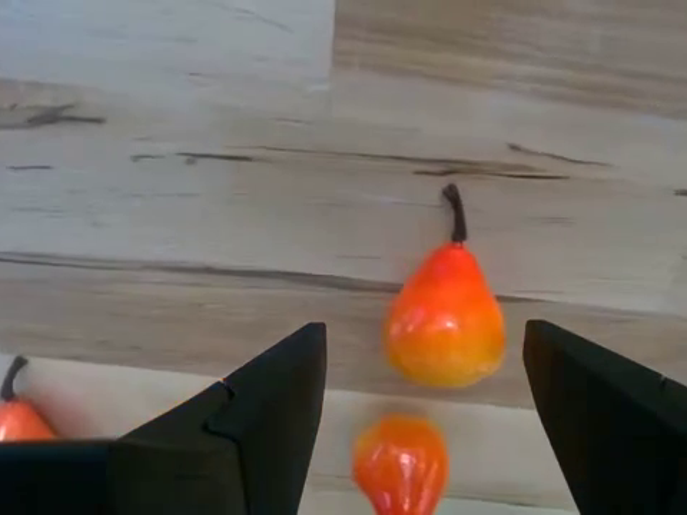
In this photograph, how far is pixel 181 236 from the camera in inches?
5.22

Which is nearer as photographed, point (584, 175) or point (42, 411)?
point (584, 175)

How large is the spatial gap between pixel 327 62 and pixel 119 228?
0.073 meters

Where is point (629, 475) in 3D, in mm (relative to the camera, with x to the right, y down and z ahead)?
(43, 33, 65)

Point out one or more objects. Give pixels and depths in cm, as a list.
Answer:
- small orange pear-shaped fruit (445, 318): 10.8 cm

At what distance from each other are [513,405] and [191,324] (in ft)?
0.355

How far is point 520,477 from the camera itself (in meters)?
0.170

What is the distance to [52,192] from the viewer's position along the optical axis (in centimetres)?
13.0

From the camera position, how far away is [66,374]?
6.44 inches

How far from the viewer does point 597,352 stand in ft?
0.267

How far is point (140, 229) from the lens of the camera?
13.3 centimetres

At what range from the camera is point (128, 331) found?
0.152 meters

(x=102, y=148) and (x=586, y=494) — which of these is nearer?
(x=586, y=494)

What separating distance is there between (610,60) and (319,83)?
0.066m

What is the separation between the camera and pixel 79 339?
0.155 meters

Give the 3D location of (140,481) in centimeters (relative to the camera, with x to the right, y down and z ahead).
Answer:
(-1.7, 1.9, 4.0)

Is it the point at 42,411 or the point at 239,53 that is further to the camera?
the point at 42,411

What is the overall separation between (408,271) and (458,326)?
2.8 cm
